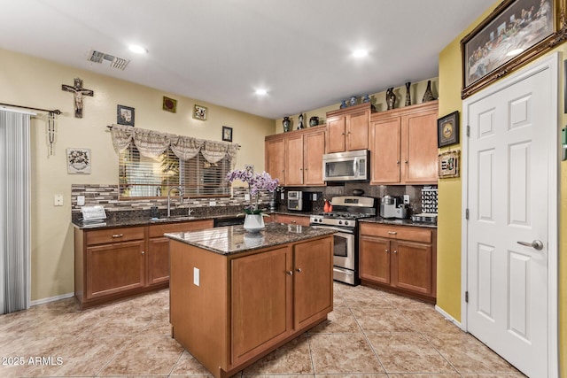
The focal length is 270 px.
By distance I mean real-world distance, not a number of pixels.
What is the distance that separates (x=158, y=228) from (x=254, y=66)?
2.28 metres

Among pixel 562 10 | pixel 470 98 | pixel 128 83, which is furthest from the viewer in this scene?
pixel 128 83

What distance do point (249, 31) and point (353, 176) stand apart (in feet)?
7.88

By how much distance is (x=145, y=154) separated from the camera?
3.81m

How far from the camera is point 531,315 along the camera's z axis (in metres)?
1.81

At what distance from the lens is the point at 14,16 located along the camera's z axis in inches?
88.9

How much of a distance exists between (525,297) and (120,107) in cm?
454

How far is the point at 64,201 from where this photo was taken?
3156mm

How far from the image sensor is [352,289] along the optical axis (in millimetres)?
3527

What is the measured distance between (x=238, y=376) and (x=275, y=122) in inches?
183

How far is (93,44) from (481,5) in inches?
135

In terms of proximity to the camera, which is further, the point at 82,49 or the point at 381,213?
the point at 381,213

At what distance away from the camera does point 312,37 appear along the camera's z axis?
2.57 metres

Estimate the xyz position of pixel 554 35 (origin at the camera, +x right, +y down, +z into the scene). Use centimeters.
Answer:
(162, -91, 163)

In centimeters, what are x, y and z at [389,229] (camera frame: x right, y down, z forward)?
(131, 51, 338)

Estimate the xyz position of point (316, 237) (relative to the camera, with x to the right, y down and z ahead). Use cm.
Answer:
(29, 43, 238)

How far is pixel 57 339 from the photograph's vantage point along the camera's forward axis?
2295 mm

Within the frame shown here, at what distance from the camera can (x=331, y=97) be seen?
431cm

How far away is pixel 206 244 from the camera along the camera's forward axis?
6.11 ft

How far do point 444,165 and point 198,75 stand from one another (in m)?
3.01

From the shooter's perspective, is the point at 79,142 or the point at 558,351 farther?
the point at 79,142

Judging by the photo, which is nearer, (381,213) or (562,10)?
(562,10)

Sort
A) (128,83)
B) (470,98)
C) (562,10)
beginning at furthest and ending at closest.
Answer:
(128,83) → (470,98) → (562,10)
